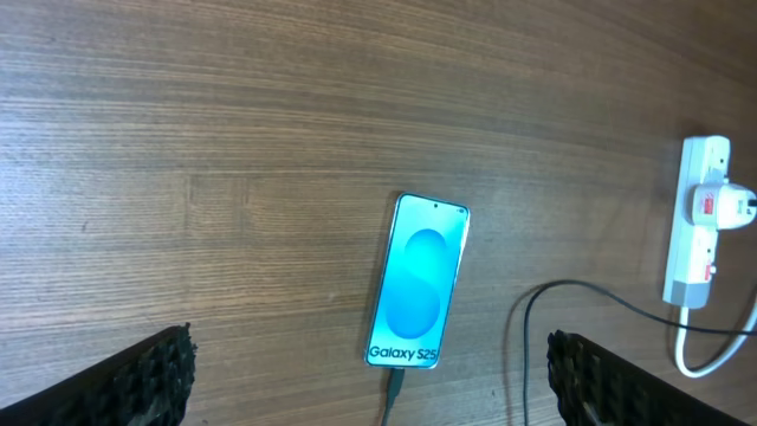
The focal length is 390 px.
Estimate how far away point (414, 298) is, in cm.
32.5
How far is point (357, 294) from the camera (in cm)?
31.5
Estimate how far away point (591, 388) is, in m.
0.08
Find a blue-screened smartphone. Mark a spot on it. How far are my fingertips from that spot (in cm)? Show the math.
Where the fingertips would meet: pixel (375, 349), depth ≈ 9.5 cm
Blue-screened smartphone: pixel (429, 225), depth ≈ 32.4 cm
Ahead = object depth − fingertip depth = 32.4 − 9.5 = 22.9 cm
Right of the fingertips ≈ 4.4 cm
Down from the fingertips ≈ -2.4 cm
Straight-line distance = √(ahead² + right² + down²) = √(22.9² + 4.4² + (-2.4)²) = 23.4 cm
